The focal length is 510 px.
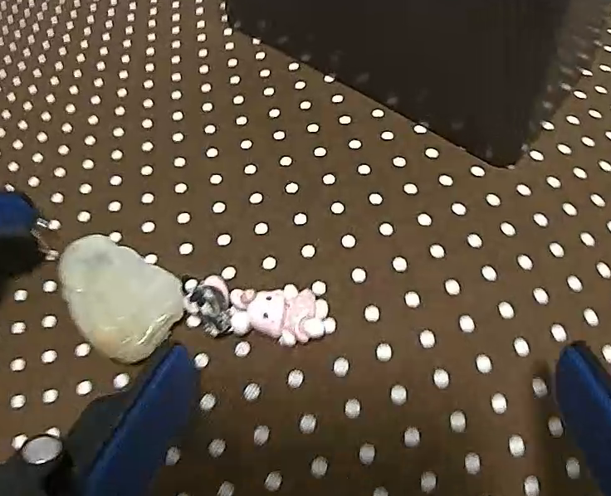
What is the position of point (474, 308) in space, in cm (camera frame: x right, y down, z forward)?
(4.6, 1.7, 13.5)

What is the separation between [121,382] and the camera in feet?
0.434

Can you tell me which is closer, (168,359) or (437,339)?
(168,359)

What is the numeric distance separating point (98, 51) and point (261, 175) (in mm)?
118

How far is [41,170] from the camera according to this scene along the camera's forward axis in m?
0.177

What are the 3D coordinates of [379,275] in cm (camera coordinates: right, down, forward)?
(2.1, 0.8, 14.3)

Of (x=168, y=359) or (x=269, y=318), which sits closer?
(x=168, y=359)

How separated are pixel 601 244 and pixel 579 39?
6.6 cm

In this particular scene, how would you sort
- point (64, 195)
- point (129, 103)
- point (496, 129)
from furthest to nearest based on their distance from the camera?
point (129, 103) > point (64, 195) > point (496, 129)

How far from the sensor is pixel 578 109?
0.171 m

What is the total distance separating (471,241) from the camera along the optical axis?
0.147 meters

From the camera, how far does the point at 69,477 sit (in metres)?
0.069

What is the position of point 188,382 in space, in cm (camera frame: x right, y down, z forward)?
(-2.7, 3.1, 11.2)

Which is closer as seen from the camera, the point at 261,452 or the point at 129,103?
the point at 261,452

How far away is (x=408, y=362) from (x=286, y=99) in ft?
0.348

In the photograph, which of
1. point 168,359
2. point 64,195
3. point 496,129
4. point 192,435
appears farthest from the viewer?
point 64,195

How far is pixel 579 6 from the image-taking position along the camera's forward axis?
0.114 meters

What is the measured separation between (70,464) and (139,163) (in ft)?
0.400

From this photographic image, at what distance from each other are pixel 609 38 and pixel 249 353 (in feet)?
0.684

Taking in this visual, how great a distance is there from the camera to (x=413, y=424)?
0.395ft

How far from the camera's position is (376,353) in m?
0.131

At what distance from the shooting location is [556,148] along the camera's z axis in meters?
0.162

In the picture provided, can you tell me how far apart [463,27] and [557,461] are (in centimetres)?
12.0
